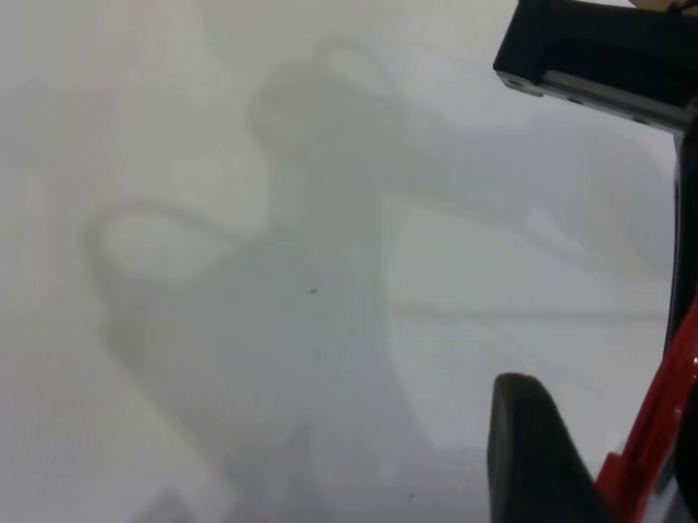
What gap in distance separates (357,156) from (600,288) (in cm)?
18.0

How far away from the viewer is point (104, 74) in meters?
0.313

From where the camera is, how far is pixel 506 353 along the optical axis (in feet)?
1.189

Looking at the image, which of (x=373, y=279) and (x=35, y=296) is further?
(x=373, y=279)

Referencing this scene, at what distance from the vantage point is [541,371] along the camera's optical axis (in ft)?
1.208

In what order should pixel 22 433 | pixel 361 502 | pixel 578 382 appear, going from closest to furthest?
pixel 22 433, pixel 361 502, pixel 578 382

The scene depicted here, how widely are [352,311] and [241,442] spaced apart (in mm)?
87

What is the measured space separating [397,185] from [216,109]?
0.107 meters

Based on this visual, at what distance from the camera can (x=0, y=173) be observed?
267 millimetres

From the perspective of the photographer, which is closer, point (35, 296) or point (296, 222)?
point (35, 296)

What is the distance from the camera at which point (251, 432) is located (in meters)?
0.272

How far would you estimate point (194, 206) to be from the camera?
0.306 metres

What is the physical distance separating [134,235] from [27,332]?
0.060 meters

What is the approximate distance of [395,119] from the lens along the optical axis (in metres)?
0.403

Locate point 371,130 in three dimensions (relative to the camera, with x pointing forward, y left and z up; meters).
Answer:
(0.388, -0.009, 0.081)

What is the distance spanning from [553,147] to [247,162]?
0.239 metres

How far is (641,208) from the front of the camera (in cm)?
49.0

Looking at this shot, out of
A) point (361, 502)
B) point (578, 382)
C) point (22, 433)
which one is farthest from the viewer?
point (578, 382)

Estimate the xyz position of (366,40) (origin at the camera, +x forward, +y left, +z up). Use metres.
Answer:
(0.423, -0.007, 0.144)

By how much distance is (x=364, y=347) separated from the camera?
1.046 ft

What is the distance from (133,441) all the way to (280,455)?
0.059 meters

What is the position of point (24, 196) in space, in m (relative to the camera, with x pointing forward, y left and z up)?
(0.268, 0.132, 0.029)

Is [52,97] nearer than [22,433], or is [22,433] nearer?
[22,433]
